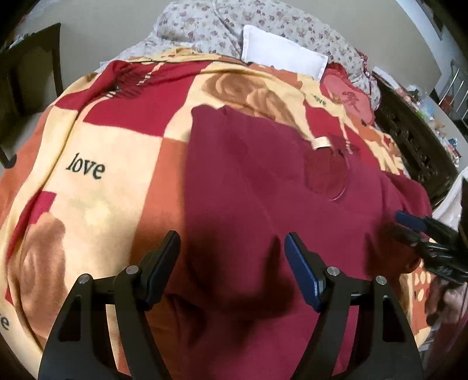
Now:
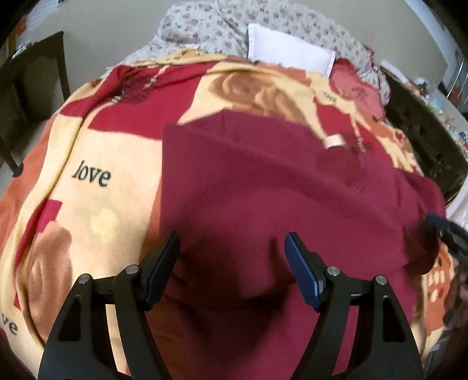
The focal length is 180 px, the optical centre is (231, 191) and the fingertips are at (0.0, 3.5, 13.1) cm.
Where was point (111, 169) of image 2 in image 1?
[105, 162]
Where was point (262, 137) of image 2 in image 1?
[252, 137]
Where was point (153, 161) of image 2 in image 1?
[147, 157]
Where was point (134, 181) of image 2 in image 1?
[128, 175]
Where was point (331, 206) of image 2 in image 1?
[318, 204]
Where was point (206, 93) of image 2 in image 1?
[199, 92]
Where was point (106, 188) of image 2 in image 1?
[100, 180]
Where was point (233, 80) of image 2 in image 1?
[226, 80]
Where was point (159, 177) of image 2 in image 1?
[153, 173]
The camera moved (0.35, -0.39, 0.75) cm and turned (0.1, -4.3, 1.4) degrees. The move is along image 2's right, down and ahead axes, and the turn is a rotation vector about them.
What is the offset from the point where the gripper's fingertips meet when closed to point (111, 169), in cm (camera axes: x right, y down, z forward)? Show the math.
In image 1: (105, 162)
Lens distortion: too large to triangulate
Depth ~ 15.2 cm
Right of the camera ~ -12.2 cm
Down from the camera ~ -2.2 cm
From the fingertips = (right, down, depth) - fingertips = (-12.2, -2.2, 15.2) - (0.0, 3.5, 13.1) = (-12.2, -5.7, 2.1) cm
Between the fingers? no
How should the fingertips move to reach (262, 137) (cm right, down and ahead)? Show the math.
In image 1: (252, 137)
Lens distortion: small
With the camera's turn undone = (252, 137) rotated by (-0.1, 4.3, -1.4) degrees = (264, 136)
Shift in x = 264 - 262 = 2 px, too small to triangulate
Depth ~ 17.7 cm
Right of the camera ~ 3.2 cm
Down from the camera ~ -5.5 cm
From the fingertips = (right, down, depth) - fingertips = (3.2, -5.5, 17.7) - (0.0, 3.5, 13.1) = (3.2, -9.0, 4.6) cm
Between the fingers? no
